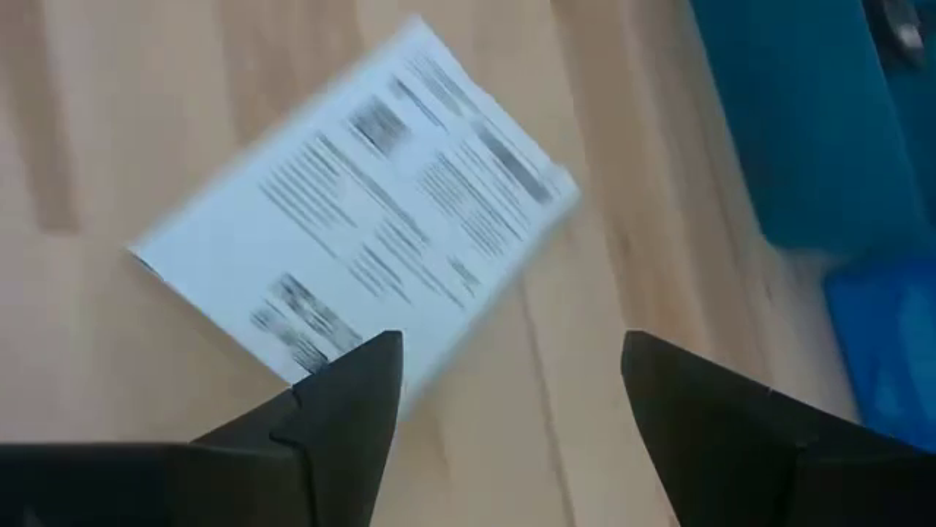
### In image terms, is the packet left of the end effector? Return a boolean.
true

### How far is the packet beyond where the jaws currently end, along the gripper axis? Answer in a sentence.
The packet is 4.0 cm ahead.

